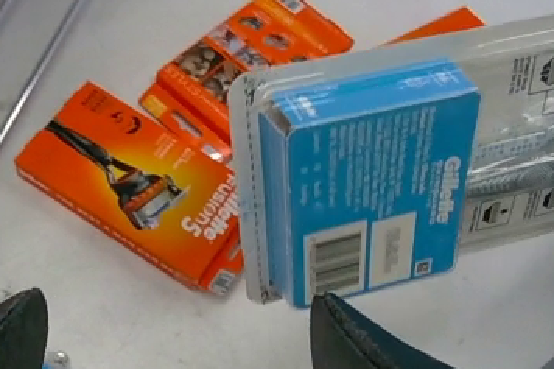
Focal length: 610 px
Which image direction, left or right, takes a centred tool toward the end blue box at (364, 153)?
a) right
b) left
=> a
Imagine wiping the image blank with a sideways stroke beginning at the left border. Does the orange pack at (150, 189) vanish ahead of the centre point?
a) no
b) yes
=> b
